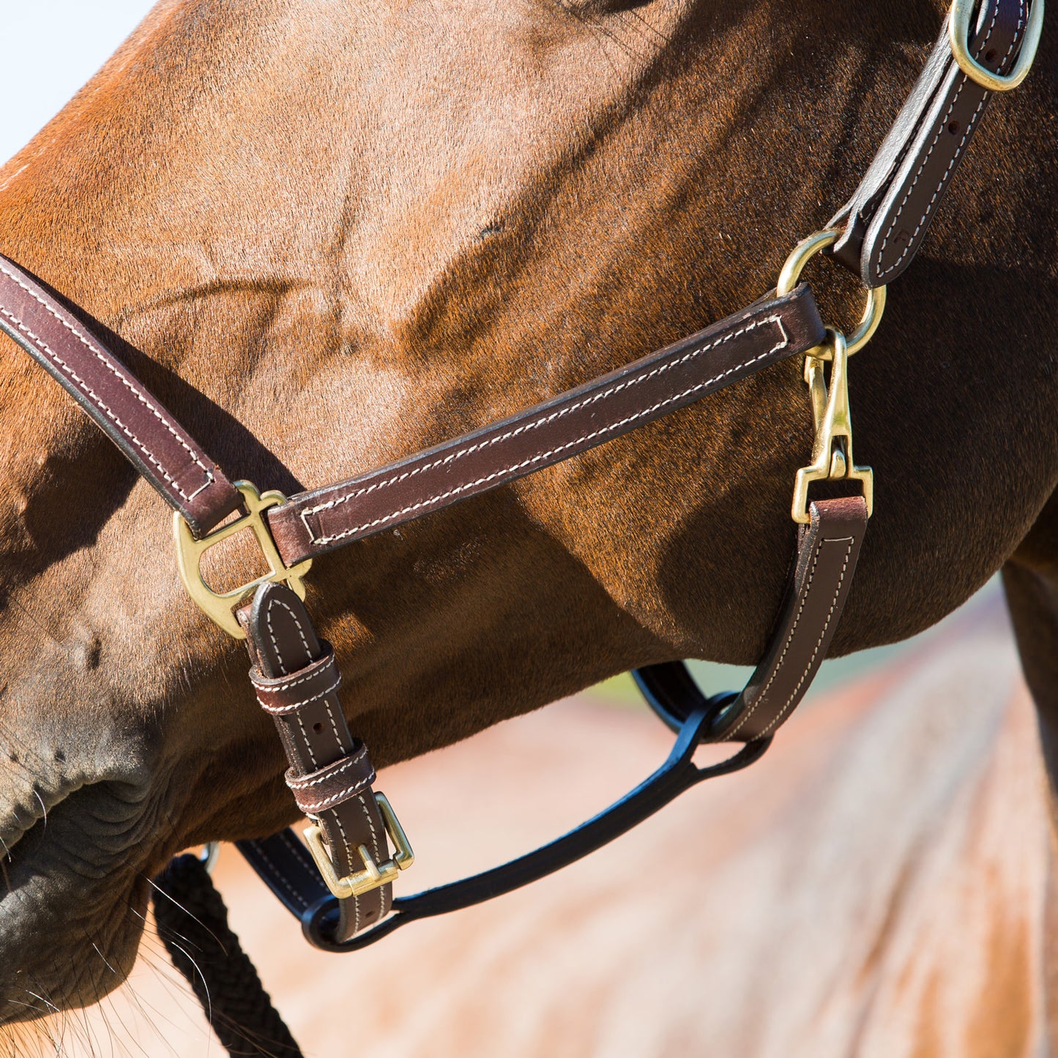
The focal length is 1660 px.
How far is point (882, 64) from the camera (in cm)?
70.3
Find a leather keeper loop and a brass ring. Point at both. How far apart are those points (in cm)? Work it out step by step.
Leather keeper loop: pixel (332, 782), depth ≈ 69.2 cm
Brass ring: pixel (794, 275), depth ≈ 68.7 cm
Offset across the image ≈ 28.5 cm
Depth offset = 69.2 - 68.7 = 0.5 cm
Distance = √(offset across the image² + depth offset²) = √(28.5² + 0.5²) = 28.5 cm
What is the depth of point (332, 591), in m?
0.697
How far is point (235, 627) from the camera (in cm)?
66.9
